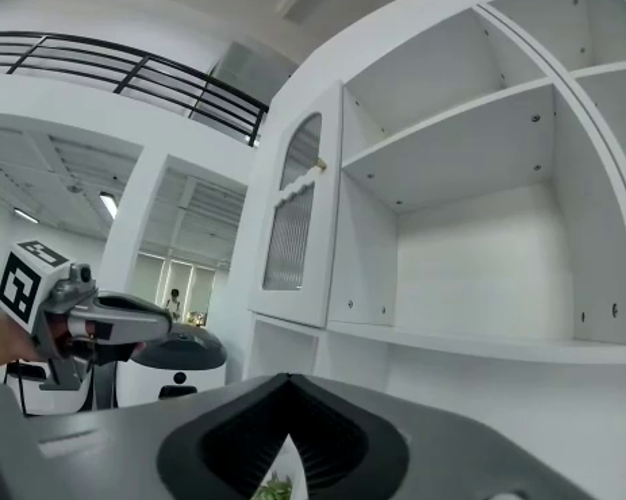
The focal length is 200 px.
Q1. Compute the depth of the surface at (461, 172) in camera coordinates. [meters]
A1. Depth: 0.357 metres.

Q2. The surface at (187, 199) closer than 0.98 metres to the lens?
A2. no

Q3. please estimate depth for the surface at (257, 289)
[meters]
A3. Close to 0.525 metres.

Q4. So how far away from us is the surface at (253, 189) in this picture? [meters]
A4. Roughly 1.599 metres.

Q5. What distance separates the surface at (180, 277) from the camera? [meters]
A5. The surface at (180, 277) sits about 4.385 metres away.

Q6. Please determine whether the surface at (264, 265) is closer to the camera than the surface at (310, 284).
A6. no

